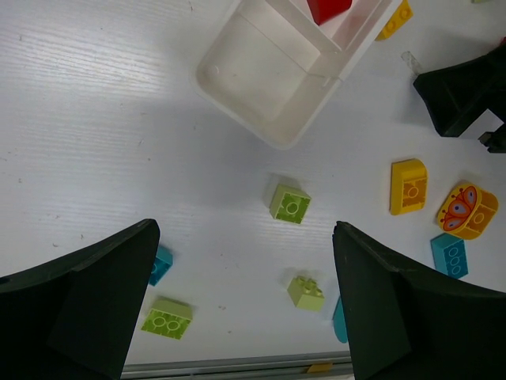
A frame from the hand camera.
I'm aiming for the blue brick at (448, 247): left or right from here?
right
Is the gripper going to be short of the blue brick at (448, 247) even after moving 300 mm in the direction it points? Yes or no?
no
